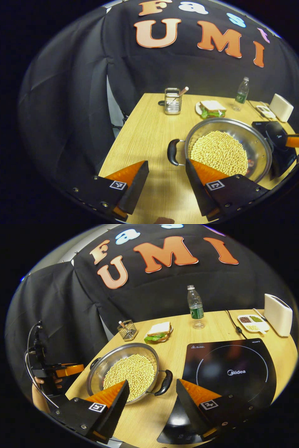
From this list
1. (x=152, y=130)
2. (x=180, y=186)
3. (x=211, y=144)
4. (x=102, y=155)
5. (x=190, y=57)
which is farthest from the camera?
(x=102, y=155)

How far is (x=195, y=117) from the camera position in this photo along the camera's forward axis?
36.2cm

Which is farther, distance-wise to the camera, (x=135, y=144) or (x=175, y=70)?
(x=175, y=70)

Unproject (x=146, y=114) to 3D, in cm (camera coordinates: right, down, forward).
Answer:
(-1.4, 1.1, 41.7)

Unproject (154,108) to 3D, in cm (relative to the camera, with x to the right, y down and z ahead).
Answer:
(2.3, -2.2, 46.2)

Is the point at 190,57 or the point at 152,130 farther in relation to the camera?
the point at 190,57

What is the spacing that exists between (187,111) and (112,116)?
74.0 centimetres

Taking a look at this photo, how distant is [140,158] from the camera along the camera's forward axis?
231mm

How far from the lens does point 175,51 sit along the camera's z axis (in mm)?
523

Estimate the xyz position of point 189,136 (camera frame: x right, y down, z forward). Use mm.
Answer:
(91, 65, 210)

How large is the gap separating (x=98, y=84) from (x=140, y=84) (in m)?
0.324

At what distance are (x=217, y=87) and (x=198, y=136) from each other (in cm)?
47.9

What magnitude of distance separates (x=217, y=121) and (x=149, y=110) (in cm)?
28.3

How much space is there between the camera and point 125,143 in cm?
28.4

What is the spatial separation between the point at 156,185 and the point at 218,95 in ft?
2.172

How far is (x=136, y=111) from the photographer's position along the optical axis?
1.466 feet

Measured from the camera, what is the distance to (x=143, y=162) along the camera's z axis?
0.130 metres

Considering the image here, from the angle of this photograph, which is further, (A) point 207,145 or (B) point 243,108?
(B) point 243,108

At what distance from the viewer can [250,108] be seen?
1.165 ft

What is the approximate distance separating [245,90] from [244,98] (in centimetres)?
4.6

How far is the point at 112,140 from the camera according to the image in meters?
0.873

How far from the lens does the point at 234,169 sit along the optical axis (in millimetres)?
128

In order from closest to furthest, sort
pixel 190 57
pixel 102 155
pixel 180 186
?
pixel 180 186 < pixel 190 57 < pixel 102 155
